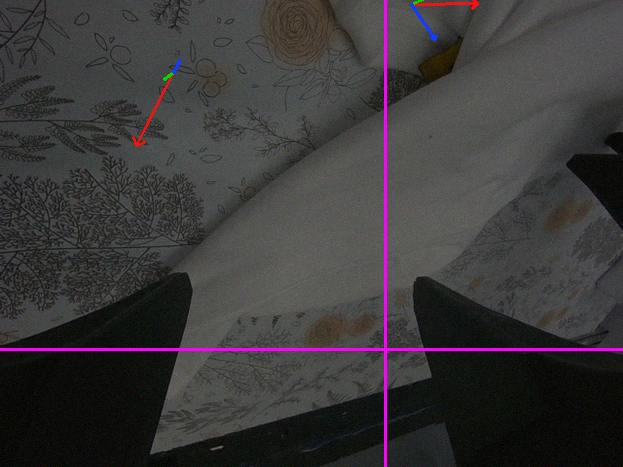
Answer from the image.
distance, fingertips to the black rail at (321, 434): 355 mm.
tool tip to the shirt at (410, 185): 126 mm.
